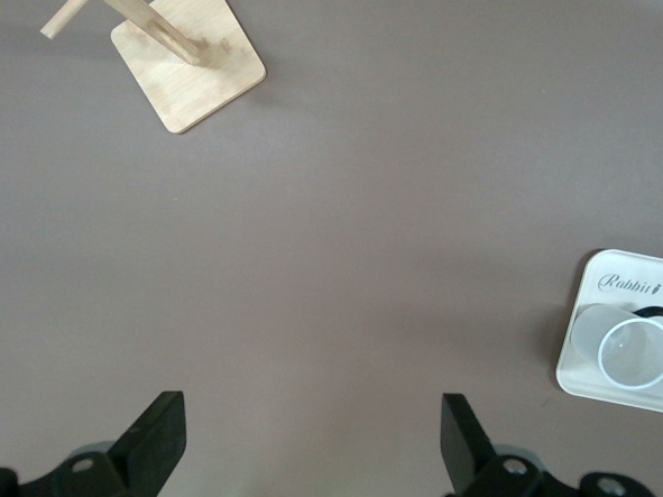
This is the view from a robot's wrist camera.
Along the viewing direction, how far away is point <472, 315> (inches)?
24.9 inches
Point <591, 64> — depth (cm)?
57.7 centimeters
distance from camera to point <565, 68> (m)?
0.580 meters
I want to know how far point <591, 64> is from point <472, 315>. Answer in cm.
38.0 centimeters
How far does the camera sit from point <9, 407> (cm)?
69.5 centimeters
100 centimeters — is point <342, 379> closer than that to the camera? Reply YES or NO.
YES
